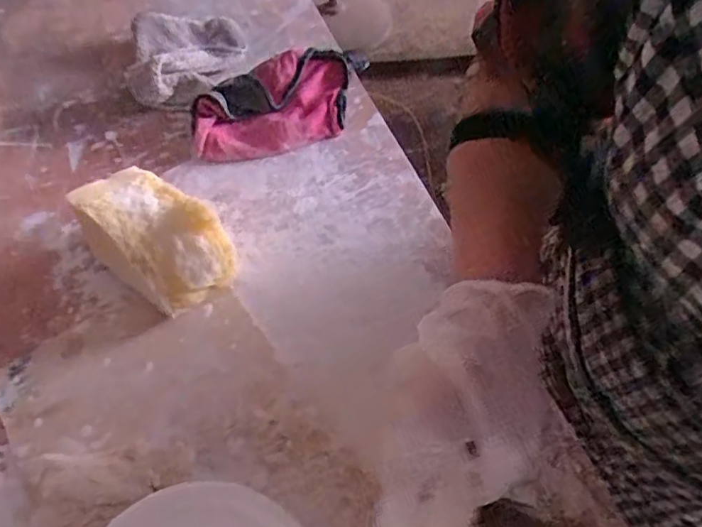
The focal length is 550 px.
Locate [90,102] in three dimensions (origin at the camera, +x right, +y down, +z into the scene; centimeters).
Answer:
(-33.9, -20.9, 69.3)

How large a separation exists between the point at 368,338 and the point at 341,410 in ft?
0.249

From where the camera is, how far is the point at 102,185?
50.3 centimetres

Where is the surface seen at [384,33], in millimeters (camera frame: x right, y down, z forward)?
(107, -759, 1842)

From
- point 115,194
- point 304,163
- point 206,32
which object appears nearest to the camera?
point 115,194

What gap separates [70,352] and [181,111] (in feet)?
1.097

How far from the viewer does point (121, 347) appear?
495 mm

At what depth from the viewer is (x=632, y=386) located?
36.9 centimetres

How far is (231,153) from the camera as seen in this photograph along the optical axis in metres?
0.626

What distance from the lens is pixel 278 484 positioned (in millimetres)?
430

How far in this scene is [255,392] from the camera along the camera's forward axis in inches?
18.53

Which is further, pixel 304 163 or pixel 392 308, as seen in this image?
pixel 304 163

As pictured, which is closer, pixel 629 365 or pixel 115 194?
pixel 629 365

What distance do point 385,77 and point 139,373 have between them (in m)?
1.233

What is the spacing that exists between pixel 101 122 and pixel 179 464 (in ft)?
1.480

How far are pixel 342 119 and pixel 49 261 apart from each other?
1.194ft

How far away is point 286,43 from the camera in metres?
0.766

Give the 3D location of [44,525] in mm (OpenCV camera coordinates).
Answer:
(-223, 190, 384)

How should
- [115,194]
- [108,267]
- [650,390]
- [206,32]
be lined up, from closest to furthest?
1. [650,390]
2. [115,194]
3. [108,267]
4. [206,32]

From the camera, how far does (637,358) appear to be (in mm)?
357

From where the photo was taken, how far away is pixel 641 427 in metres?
0.384

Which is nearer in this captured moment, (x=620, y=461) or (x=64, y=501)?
(x=64, y=501)

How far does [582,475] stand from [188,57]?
2.060 ft
